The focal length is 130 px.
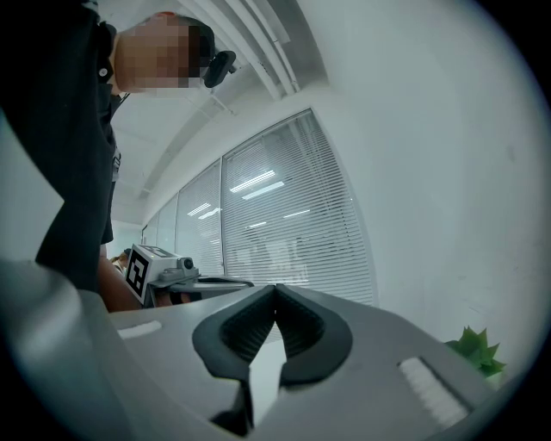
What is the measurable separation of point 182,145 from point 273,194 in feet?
8.917

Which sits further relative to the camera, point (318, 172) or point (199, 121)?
point (199, 121)

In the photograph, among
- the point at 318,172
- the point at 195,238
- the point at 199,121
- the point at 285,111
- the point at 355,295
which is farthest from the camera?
the point at 199,121

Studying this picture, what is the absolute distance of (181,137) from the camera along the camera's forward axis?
2.047 meters

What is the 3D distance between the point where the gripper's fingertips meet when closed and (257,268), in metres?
0.906

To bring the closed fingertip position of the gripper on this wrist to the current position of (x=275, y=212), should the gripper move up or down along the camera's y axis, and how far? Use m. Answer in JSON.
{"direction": "up", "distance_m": 0.100}

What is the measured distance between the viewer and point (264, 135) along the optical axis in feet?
3.963

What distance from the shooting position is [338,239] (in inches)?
28.80

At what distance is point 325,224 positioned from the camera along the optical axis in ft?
2.584

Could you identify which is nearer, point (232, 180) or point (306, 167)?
point (306, 167)

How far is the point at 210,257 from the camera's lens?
120.0cm

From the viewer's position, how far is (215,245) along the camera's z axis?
47.06 inches

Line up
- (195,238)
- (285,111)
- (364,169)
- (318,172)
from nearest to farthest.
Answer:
(364,169), (318,172), (285,111), (195,238)

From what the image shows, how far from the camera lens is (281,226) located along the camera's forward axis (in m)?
0.925

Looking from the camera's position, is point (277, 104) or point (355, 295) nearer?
point (355, 295)

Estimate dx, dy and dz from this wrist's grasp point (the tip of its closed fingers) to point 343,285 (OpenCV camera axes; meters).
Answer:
(0.407, 0.338, 0.554)

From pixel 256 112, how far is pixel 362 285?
196.2cm

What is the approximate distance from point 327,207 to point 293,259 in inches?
16.13

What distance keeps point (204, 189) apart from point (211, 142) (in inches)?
31.16

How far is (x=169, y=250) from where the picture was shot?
173.7 cm

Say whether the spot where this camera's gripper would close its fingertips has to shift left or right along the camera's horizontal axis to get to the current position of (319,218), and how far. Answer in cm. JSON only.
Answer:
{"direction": "right", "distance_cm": 29.8}

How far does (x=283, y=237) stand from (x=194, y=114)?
253.8cm

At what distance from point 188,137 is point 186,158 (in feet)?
1.820

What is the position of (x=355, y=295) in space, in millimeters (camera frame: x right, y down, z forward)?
(467, 439, 614)

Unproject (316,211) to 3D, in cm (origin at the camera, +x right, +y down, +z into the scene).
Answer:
(27.4, -4.6, 82.9)

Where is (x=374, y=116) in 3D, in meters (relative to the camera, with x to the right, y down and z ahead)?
(0.758, -0.775, 0.694)

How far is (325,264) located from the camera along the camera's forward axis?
28.93 inches
